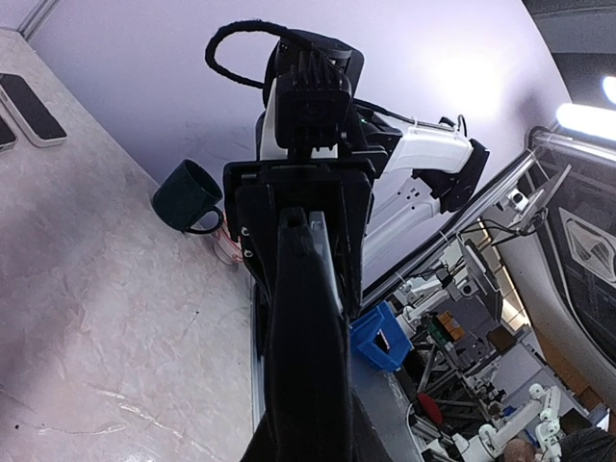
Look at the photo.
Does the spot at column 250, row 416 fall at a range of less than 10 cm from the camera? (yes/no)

No.

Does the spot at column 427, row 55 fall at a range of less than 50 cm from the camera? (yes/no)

No.

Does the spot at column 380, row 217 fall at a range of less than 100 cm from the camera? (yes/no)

Yes.

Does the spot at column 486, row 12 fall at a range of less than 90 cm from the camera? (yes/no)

Yes.

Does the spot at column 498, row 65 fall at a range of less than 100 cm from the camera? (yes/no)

Yes.

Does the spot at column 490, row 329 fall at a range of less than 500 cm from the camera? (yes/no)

Yes.

